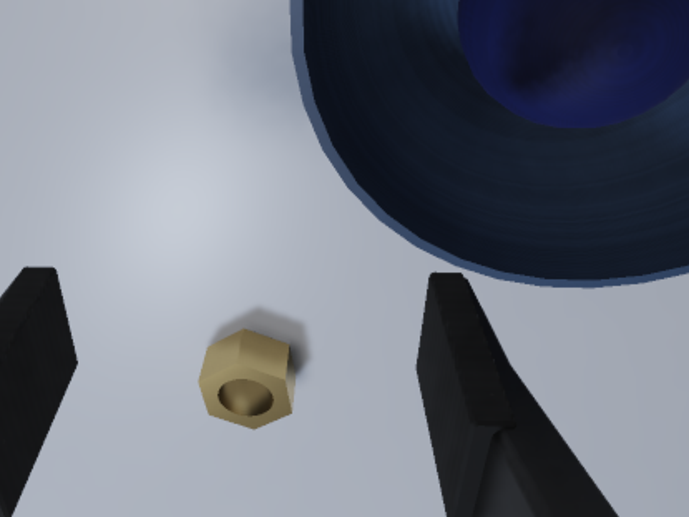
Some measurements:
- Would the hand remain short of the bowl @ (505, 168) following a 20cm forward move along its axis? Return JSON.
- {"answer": false}
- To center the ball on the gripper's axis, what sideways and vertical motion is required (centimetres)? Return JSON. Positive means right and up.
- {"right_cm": 7, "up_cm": 5}
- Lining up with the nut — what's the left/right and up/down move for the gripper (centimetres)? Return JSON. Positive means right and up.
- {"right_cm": -2, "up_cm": -14}
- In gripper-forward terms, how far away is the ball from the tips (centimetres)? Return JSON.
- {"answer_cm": 4}
